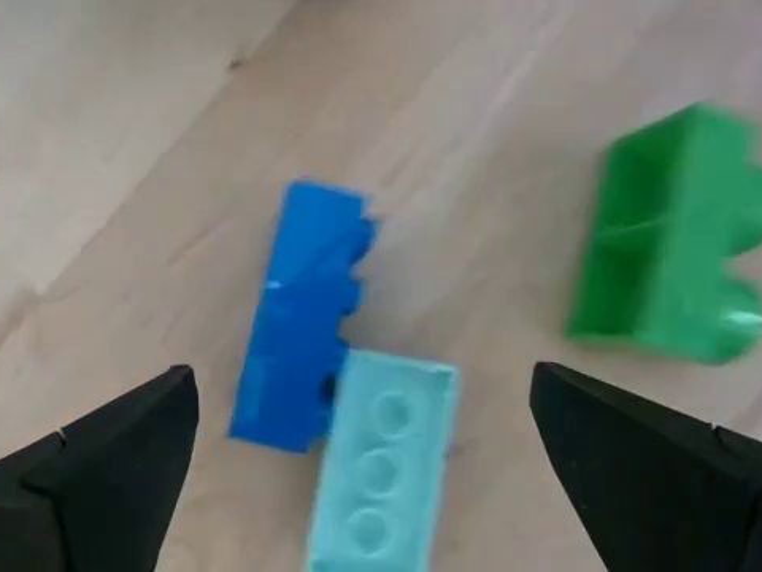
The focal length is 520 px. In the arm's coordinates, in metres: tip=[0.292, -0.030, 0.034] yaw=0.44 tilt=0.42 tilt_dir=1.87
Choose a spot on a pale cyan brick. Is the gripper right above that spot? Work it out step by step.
Pale cyan brick: pixel (381, 461)
Where the gripper would land: (344, 369)
Error right in the picture: about 0.011 m
Error up in the picture: about -0.026 m
Picture right, in the arm's axes = (cos(yaw), sin(yaw)) = (cos(0.44), sin(0.44)) = (0.905, 0.426)
Picture up, in the arm's axes = (-sin(yaw), cos(yaw)) = (-0.426, 0.905)
Move = error right * picture right + error up * picture up = 0.011 * (0.905, 0.426) + (-0.026) * (-0.426, 0.905) = (0.021, -0.019) m
Target = tip + move = (0.292, -0.030) + (0.021, -0.019) = (0.313, -0.049) m
Length of the move = sqrt(0.021^2 + (-0.019)^2) = 0.028 m
Lined up (within 0.02 m)? 0.028 >= 0.02, so no
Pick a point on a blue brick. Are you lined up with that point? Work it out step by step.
Blue brick: pixel (304, 315)
Where the gripper would land: (344, 369)
Error right in the picture: about -0.011 m
Error up in the picture: about 0.014 m
Picture right, in the arm's axes = (cos(yaw), sin(yaw)) = (cos(0.44), sin(0.44)) = (0.905, 0.426)
Picture up, in the arm's axes = (-sin(yaw), cos(yaw)) = (-0.426, 0.905)
Move = error right * picture right + error up * picture up = -0.011 * (0.905, 0.426) + 0.014 * (-0.426, 0.905) = (-0.016, 0.008) m
Target = tip + move = (0.292, -0.030) + (-0.016, 0.008) = (0.276, -0.022) m
Length of the move = sqrt((-0.016)^2 + 0.008^2) = 0.018 m
Lined up (within 0.02 m)? 0.018 < 0.02, so yes
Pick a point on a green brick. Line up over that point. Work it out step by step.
Green brick: pixel (675, 239)
Where the gripper would land: (344, 369)
Error right in the picture: about 0.081 m
Error up in the picture: about 0.033 m
Picture right, in the arm's axes = (cos(yaw), sin(yaw)) = (cos(0.44), sin(0.44)) = (0.905, 0.426)
Picture up, in the arm's axes = (-sin(yaw), cos(yaw)) = (-0.426, 0.905)
Move = error right * picture right + error up * picture up = 0.081 * (0.905, 0.426) + 0.033 * (-0.426, 0.905) = (0.059, 0.064) m
Target = tip + move = (0.292, -0.030) + (0.059, 0.064) = (0.351, 0.034) m
Length of the move = sqrt(0.059^2 + 0.064^2) = 0.087 m
Already lined up (within 0.02 m)? 0.087 >= 0.02, so no
